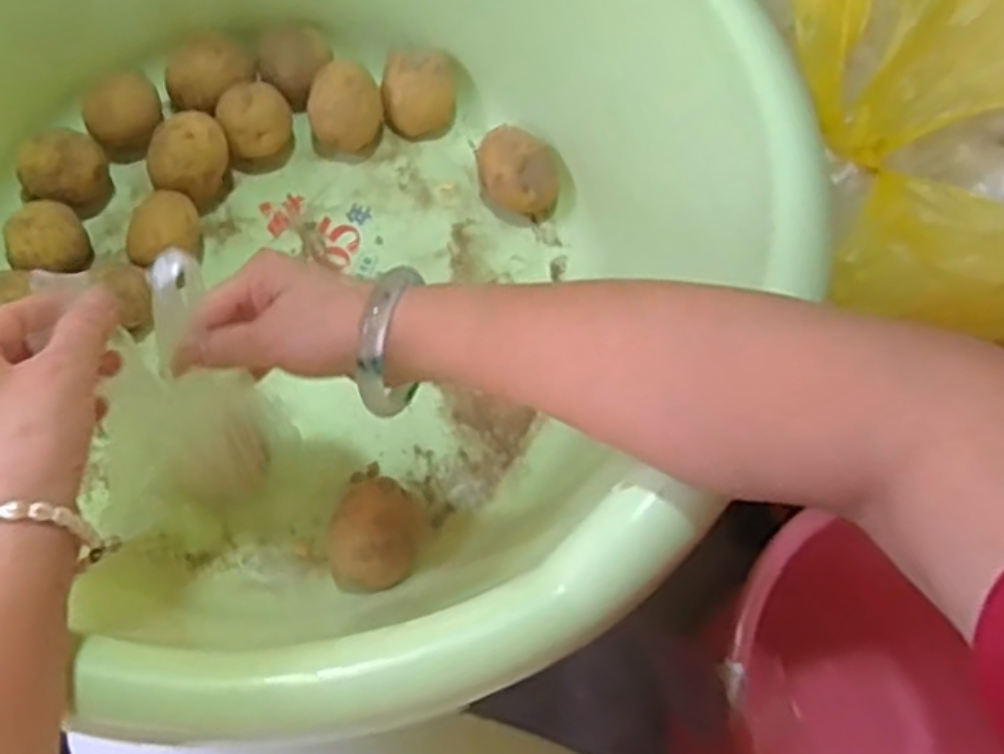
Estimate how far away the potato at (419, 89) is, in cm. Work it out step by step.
Edge pixels: (418, 49), (418, 141)
Physical size ≈ 7.3 cm
Apparent size = 141 - 49 = 92 px
Focal length ≈ 880 px
Distance = focal length * physical size / apparent size = 880 * 7.3 / 92 = 69.8 cm
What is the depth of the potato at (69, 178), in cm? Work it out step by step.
Edge pixels: (15, 173), (110, 173)
Physical size ≈ 7.0 cm
Apparent size = 110 - 15 = 95 px
Distance = focal length * physical size / apparent size = 880 * 7.0 / 95 = 64.8 cm
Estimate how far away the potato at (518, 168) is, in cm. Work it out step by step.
Edge pixels: (518, 127), (518, 218)
Physical size ≈ 7.0 cm
Apparent size = 218 - 127 = 91 px
Distance = focal length * physical size / apparent size = 880 * 7.0 / 91 = 67.7 cm
